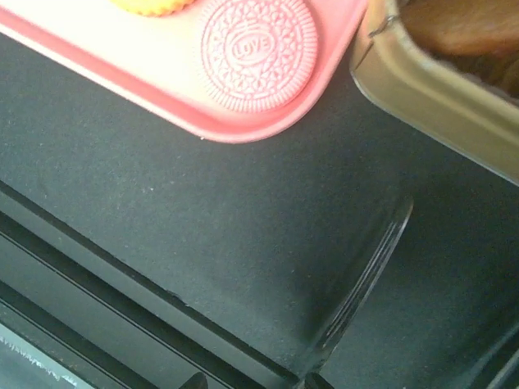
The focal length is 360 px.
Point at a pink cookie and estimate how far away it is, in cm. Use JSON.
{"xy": [257, 49], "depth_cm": 12.1}
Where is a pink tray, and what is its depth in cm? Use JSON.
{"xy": [129, 51], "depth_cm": 13.4}
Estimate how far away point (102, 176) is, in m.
0.145
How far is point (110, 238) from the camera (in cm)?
14.9
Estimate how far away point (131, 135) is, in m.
0.140
